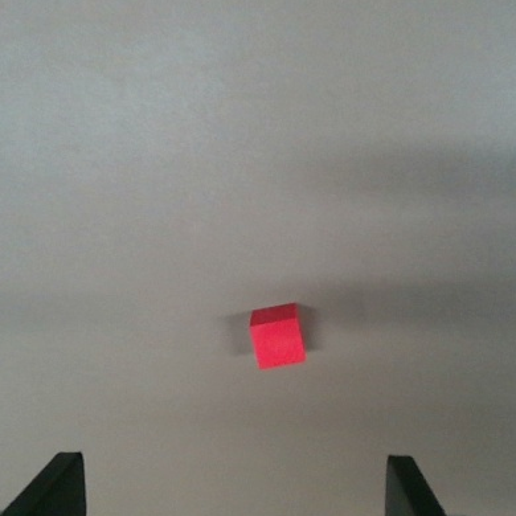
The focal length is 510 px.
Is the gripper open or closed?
The gripper is open.
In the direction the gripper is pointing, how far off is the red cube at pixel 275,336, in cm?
About 19.3 centimetres.
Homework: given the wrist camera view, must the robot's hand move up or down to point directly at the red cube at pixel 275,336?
Up, in the image.
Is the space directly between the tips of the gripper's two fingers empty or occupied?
It is empty.
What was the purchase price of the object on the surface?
The price of the object cannot be determined from the photo.
